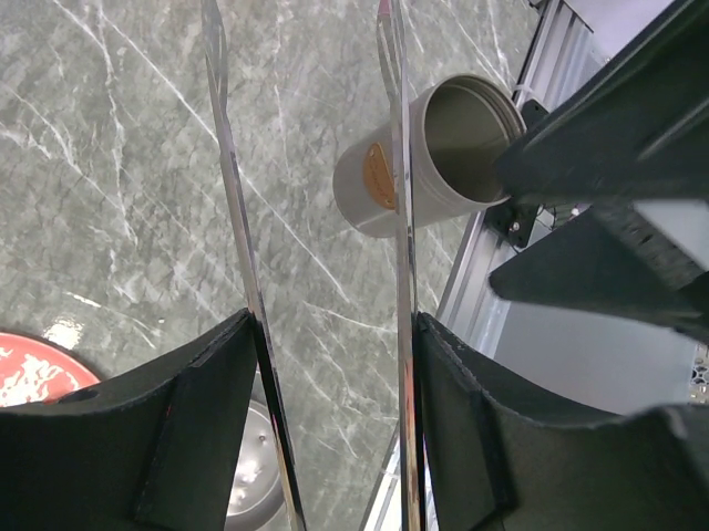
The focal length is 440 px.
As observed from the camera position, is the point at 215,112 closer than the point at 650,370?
Yes

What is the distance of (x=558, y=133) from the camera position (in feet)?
0.37

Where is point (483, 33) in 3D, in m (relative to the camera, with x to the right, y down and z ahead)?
(0.170, -0.307, 0.561)

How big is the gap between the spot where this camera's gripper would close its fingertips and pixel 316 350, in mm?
279

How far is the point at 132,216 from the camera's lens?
35.8cm

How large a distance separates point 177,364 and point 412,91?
476 mm

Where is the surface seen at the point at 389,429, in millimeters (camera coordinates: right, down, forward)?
(38, 167, 448)

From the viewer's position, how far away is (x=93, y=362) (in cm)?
33.7

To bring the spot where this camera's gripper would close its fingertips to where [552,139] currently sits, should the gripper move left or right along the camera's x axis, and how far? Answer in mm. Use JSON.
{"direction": "right", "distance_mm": 59}

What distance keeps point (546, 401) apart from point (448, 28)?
566 mm

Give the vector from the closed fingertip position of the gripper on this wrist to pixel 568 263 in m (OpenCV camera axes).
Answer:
(0.103, -0.020, 0.044)

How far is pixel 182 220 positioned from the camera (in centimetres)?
37.5

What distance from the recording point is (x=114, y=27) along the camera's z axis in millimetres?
364

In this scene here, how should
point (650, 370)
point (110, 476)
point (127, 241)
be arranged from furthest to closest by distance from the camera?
point (650, 370)
point (127, 241)
point (110, 476)

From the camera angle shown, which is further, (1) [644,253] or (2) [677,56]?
(1) [644,253]

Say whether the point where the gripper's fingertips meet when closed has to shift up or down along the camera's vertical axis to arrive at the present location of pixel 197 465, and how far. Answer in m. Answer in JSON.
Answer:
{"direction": "down", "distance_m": 0.025}

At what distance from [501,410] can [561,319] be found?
0.57 metres

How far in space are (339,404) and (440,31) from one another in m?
0.45

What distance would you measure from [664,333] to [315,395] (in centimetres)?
59.3

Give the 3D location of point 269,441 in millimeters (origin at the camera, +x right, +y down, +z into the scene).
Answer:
(-72, 151, 374)

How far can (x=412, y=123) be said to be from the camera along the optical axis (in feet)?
1.03

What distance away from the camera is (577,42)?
2.111 ft

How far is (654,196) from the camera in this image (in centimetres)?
10.4

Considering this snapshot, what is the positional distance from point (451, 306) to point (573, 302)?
31.2 cm

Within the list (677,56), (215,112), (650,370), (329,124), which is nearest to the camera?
(677,56)

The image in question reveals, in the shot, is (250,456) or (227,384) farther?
(250,456)

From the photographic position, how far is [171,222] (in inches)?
14.59
